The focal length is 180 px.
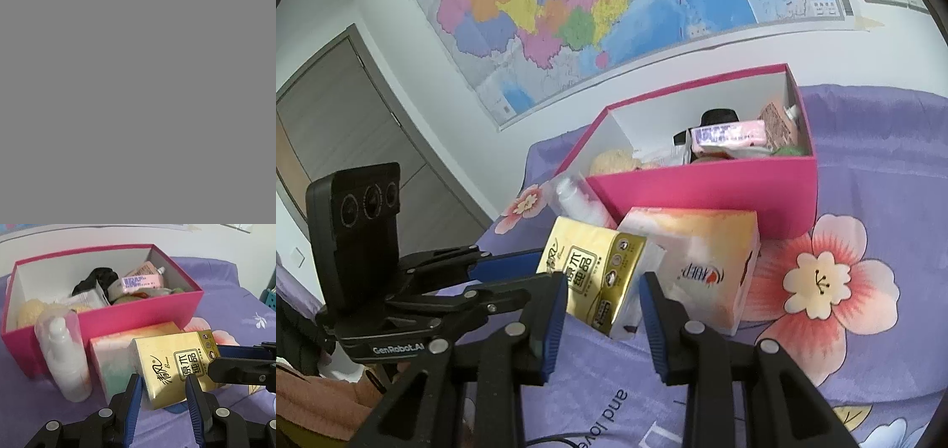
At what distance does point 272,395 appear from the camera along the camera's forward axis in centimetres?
23.1

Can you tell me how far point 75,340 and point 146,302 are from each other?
0.102 meters

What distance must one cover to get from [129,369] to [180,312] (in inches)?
5.10

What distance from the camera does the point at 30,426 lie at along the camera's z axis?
0.175 m

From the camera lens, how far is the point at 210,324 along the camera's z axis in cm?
34.7

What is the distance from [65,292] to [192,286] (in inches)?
9.79

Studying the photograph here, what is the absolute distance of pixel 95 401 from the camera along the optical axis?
21.5cm

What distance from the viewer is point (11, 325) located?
19.3 cm

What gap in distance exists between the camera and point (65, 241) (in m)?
0.327

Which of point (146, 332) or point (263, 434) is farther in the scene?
point (146, 332)

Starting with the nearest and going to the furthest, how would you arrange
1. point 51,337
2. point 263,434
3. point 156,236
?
point 263,434 → point 51,337 → point 156,236

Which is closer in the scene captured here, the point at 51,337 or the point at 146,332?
the point at 51,337

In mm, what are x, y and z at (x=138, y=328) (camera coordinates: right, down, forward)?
(1, -11, 247)

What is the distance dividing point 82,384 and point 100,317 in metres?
0.080

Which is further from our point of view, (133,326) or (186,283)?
(186,283)

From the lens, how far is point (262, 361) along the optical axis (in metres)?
0.101

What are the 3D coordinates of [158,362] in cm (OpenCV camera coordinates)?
(1.4, 1.9, 12.7)

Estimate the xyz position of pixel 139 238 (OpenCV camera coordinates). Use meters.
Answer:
(-0.004, -0.233, 0.388)

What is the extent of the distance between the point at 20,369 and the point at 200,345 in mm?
254

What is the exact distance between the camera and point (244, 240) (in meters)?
0.487

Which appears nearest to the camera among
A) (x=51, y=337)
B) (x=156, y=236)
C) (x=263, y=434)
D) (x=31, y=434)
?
(x=263, y=434)

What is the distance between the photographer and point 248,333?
34.1cm

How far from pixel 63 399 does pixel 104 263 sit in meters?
0.260
